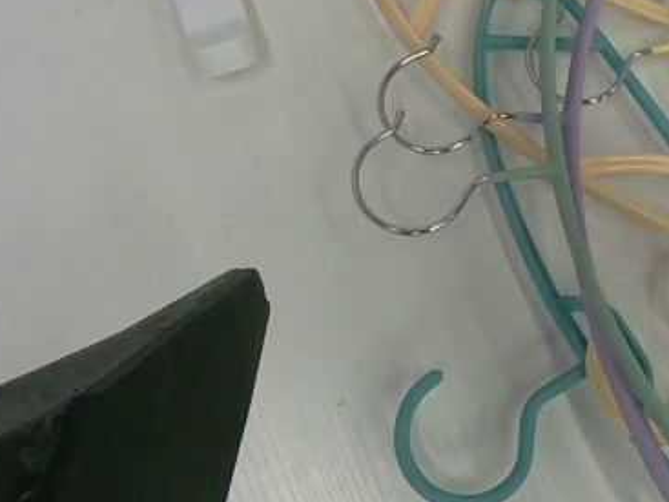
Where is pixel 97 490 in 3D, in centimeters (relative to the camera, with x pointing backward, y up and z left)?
(-9.5, -2.6, 2.5)

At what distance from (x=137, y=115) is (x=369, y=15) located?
0.386 feet

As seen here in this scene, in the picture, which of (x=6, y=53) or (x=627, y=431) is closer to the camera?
(x=627, y=431)

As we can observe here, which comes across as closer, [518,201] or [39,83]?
[518,201]

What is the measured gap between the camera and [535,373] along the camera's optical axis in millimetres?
344

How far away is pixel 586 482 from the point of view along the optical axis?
1.093 feet

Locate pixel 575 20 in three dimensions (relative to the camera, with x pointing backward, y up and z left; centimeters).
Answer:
(-36.6, 11.3, -11.7)

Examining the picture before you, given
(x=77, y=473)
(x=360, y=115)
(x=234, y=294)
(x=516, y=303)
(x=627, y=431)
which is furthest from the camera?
(x=360, y=115)

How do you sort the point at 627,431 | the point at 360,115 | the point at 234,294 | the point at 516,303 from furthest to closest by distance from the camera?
the point at 360,115 > the point at 516,303 > the point at 627,431 > the point at 234,294

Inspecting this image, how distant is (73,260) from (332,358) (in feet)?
0.40

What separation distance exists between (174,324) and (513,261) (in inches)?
10.08

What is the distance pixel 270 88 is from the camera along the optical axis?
38.1 cm

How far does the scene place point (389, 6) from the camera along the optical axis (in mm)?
366

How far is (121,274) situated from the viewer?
1.224 ft

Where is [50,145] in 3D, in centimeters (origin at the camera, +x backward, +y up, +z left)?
(-38.8, 4.9, 12.6)

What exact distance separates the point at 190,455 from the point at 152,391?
0.055 ft

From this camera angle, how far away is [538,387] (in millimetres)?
343

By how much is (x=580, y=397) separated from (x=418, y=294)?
8.5 cm

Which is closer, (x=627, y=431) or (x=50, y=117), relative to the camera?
(x=627, y=431)

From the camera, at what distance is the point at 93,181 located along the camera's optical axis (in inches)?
15.06

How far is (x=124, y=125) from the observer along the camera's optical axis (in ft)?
1.27

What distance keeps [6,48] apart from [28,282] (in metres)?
0.11

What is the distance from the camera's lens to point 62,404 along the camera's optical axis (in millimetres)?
93
